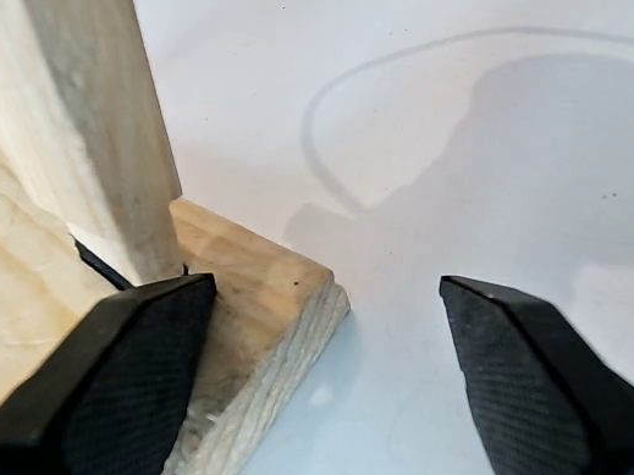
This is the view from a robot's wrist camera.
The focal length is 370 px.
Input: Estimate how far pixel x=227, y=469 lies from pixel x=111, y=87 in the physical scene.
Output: 93 millimeters
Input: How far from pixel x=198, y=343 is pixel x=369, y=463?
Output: 59 millimeters
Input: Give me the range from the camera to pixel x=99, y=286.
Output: 109 millimeters
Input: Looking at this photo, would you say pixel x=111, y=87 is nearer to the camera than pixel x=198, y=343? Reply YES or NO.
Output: YES
